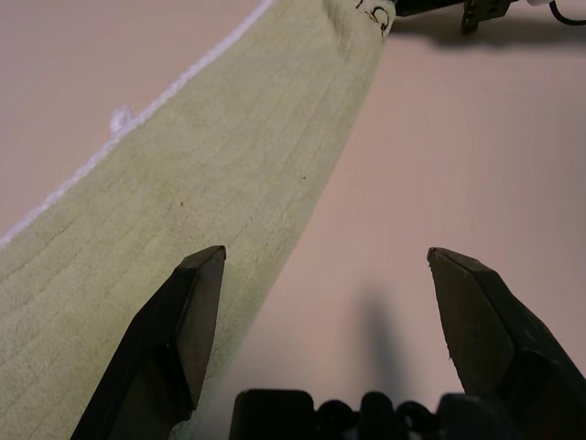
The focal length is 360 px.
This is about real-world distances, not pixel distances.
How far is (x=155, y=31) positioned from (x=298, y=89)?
0.14 m

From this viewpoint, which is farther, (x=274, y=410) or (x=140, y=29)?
(x=140, y=29)

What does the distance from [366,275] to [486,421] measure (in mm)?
114

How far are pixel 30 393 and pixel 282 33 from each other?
0.955 ft

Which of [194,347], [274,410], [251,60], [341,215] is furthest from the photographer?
[251,60]

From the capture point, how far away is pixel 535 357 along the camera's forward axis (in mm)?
71

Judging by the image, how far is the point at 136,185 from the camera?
0.20 m

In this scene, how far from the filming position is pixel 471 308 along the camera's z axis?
0.307 ft

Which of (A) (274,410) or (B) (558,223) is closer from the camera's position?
(A) (274,410)

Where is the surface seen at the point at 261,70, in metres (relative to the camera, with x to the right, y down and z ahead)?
(-0.025, -0.112, 0.264)

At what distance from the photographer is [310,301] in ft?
0.54

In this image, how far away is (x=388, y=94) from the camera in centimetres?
25.9

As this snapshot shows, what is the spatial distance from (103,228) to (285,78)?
0.16 m

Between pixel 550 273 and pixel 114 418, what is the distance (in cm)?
19.7

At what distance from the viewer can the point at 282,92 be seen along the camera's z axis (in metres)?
0.25

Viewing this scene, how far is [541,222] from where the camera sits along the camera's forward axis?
19.7 cm

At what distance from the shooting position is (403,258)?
0.18 m

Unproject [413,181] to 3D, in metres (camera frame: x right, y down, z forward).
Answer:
(0.069, -0.024, 0.210)

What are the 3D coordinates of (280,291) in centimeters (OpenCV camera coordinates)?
(-0.7, 3.1, 16.6)

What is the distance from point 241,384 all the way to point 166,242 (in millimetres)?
77

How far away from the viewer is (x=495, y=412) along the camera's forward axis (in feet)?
0.20

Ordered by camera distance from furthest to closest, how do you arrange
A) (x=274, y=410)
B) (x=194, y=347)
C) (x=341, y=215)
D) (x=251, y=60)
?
1. (x=251, y=60)
2. (x=341, y=215)
3. (x=194, y=347)
4. (x=274, y=410)

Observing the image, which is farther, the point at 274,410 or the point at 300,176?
the point at 300,176
